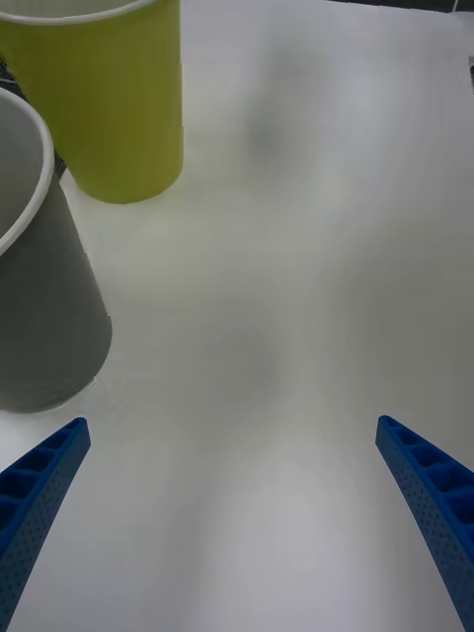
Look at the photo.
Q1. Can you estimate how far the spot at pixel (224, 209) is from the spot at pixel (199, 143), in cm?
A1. 14.1

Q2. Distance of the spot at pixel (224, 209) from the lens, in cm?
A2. 52.4

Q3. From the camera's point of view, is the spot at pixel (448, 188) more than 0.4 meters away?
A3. Yes

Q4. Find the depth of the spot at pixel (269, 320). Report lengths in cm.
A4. 44.3

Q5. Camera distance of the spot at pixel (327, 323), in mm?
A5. 441

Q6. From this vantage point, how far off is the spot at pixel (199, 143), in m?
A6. 0.588

